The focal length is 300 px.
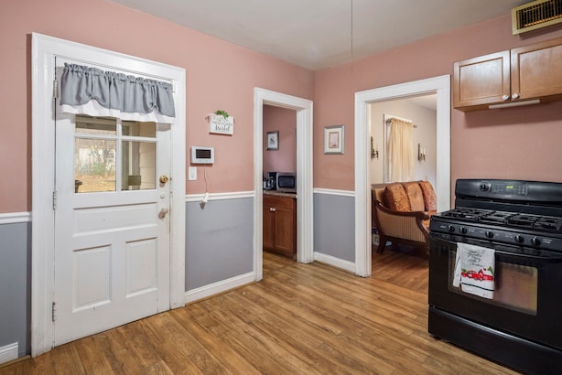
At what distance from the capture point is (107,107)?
219 centimetres

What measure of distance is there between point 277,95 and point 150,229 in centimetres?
201

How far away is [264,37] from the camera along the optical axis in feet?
9.54

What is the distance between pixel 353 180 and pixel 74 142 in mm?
2755

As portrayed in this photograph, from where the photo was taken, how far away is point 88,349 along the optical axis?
6.80 feet

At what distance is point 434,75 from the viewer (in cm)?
288

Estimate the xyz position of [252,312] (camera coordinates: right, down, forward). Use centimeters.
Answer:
(-25, 110, 263)

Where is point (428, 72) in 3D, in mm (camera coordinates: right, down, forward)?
(1438, -1119, 2924)

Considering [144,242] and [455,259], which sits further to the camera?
[144,242]

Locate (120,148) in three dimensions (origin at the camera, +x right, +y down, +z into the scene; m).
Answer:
(-1.27, -0.31, 2.35)

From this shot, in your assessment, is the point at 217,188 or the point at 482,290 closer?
the point at 482,290

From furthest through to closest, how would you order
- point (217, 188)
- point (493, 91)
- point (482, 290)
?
1. point (217, 188)
2. point (493, 91)
3. point (482, 290)

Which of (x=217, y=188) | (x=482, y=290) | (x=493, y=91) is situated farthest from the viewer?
(x=217, y=188)

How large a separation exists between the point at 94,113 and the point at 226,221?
1495 mm

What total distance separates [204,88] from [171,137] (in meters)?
0.61

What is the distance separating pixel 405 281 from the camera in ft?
10.9

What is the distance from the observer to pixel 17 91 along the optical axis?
1941 mm

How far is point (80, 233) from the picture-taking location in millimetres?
2188

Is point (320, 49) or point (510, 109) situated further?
point (320, 49)

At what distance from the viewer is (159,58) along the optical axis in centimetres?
255

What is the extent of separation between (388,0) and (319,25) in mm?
622

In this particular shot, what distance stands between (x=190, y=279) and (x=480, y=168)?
2782mm

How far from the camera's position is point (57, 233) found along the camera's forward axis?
2.09 m
